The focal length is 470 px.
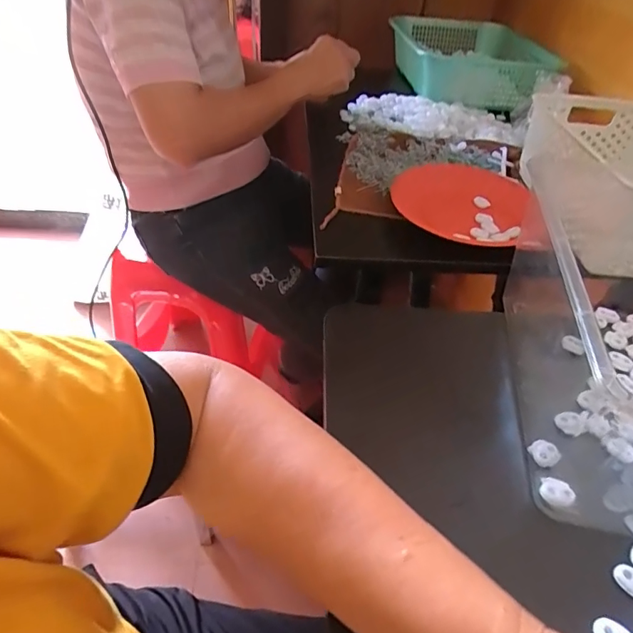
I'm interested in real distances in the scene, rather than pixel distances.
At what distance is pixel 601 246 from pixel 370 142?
0.400 m

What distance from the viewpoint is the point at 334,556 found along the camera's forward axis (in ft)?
0.729

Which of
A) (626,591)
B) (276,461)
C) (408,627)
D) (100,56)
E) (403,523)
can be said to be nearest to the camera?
(408,627)

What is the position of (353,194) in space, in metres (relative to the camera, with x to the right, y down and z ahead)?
(0.052, -0.169, 0.651)

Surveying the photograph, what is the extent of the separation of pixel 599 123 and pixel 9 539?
855mm

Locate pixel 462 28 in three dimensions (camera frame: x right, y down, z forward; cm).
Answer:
(38.1, -74.8, 122.0)

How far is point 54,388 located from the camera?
20.8cm

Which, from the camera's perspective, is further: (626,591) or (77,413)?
(626,591)

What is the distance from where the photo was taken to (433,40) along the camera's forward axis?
1240 millimetres

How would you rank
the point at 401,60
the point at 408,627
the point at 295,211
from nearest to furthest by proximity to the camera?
1. the point at 408,627
2. the point at 295,211
3. the point at 401,60

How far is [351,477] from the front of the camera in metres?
0.245

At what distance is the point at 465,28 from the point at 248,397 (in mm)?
1307

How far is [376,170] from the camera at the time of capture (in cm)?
70.3

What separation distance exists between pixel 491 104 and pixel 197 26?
1.967 ft

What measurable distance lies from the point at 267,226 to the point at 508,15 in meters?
1.078

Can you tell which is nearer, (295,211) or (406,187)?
(406,187)

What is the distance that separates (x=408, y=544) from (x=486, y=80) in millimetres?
1001

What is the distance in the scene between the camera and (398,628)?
0.654 ft

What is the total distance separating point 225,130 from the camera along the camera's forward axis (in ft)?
2.574

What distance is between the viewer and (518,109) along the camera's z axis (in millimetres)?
908

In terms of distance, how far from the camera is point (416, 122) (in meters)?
0.856

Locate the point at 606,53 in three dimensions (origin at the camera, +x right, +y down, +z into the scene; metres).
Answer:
(0.667, -0.603, 1.077)

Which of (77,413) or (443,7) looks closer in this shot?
(77,413)
